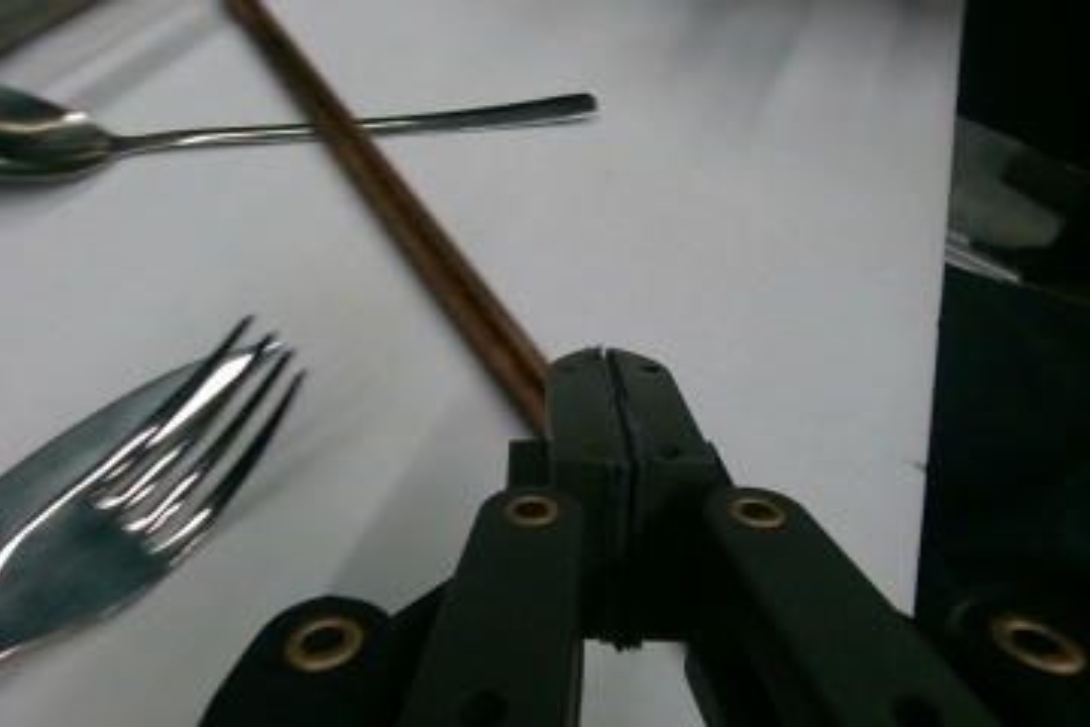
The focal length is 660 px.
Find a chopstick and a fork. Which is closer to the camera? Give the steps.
Chopstick: pixel (498, 340), depth ≈ 15.7 cm
Fork: pixel (119, 528), depth ≈ 11.9 cm
Comparison: 11.9 < 15.7
Closer: fork
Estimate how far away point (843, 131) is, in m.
0.236
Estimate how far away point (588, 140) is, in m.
0.205
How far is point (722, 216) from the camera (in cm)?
19.9
